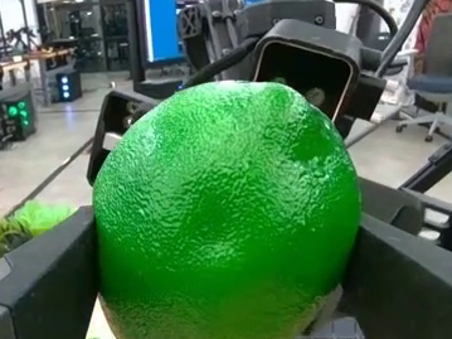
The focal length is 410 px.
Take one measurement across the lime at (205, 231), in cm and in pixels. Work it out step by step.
Physical size ≈ 5.8 cm
Opposite edges: (97, 241), (359, 219)
Apparent size = √((359 - 97)² + (241 - 219)²) = 263 px
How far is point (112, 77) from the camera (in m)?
6.179
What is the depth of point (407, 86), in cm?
420.5
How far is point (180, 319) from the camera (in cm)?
8.3
